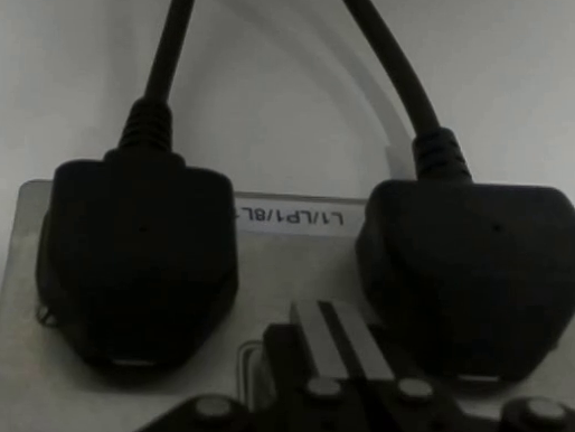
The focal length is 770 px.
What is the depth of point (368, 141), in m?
0.23
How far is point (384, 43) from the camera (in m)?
0.23
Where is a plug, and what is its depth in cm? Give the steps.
Pixel: (477, 253)
Endpoints: (467, 376), (481, 184)
Apparent size = √((481 - 467)² + (376 - 184)²) = 193 px
Physical size ≈ 4.6 cm
Depth = focal length · physical size / apparent size = 770 · 4.6 / 193 = 18.4 cm
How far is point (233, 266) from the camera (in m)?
0.17
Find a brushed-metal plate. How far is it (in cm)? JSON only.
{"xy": [64, 410], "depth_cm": 16.6}
